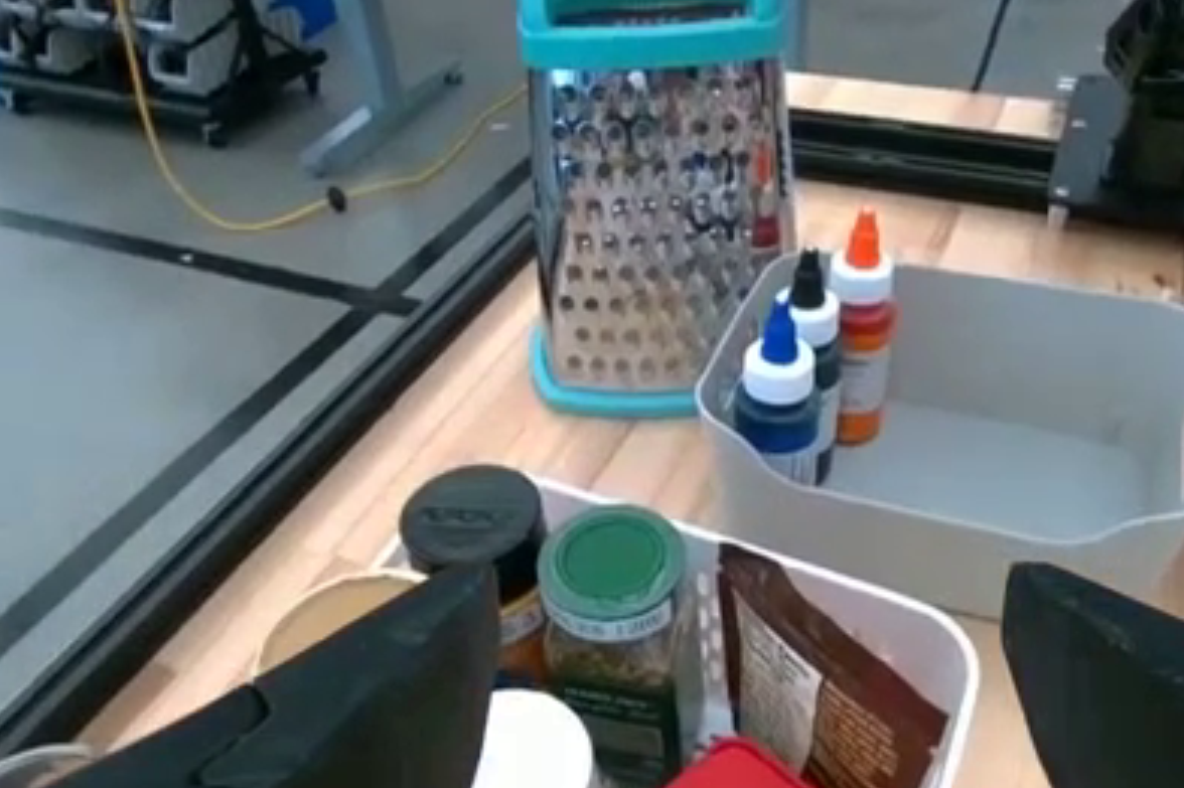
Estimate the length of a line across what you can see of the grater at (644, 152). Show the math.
Actual span ≈ 11.6 cm
Opposite edges: (533, 156), (787, 147)
Apparent span = √((787 − 533)² + (156 − 147)²) = 254 px
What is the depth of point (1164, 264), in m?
0.60
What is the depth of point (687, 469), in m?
0.48
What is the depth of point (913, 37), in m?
3.08
